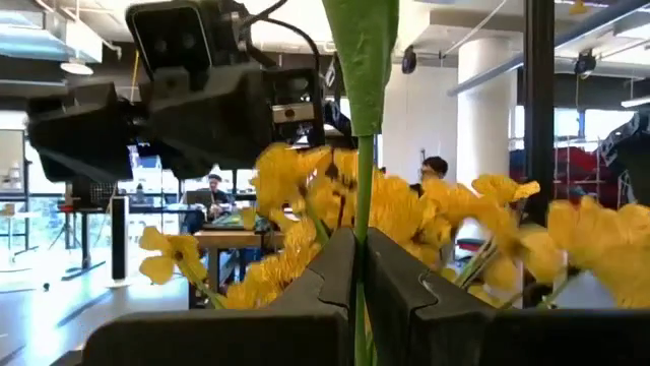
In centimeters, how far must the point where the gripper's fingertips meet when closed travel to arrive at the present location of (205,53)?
17.4

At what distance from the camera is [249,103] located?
0.596 ft

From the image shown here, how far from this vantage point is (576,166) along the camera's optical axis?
4.081 m

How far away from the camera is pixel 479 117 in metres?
4.100

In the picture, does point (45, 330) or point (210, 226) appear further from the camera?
point (45, 330)

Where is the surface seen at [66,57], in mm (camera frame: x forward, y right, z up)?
(3653, -2944, 1447)

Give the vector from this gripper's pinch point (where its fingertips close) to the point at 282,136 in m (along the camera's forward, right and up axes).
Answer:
(0.099, -0.039, 0.050)

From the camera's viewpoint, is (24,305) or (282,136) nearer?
(282,136)

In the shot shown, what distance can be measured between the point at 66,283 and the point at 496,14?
17.114 ft

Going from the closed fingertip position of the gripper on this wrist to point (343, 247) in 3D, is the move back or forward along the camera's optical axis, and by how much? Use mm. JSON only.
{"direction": "back", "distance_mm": 22}

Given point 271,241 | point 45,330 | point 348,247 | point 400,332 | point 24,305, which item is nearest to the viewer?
point 400,332

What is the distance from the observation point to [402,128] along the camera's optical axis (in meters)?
4.559

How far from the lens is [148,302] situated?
2708 mm

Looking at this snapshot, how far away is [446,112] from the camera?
454.3cm

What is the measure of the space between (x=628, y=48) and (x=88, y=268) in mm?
7154

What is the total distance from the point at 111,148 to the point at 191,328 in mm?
180

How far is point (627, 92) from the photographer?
4529 millimetres

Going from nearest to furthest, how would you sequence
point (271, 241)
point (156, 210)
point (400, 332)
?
point (400, 332) < point (271, 241) < point (156, 210)

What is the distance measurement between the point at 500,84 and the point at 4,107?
226.17 inches

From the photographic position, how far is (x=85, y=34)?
3.635 m

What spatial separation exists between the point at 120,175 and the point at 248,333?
0.188m

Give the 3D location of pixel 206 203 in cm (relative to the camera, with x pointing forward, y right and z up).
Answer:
(338.2, -125.4, -18.1)

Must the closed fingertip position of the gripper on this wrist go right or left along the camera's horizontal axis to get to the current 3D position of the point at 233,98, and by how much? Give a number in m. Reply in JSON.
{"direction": "left", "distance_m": 0.061}

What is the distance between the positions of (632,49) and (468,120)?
99.99 inches

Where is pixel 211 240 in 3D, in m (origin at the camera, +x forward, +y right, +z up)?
(1.662, -0.591, -0.274)

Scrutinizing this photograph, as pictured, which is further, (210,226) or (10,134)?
(10,134)

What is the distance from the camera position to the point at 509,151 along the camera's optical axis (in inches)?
160.52
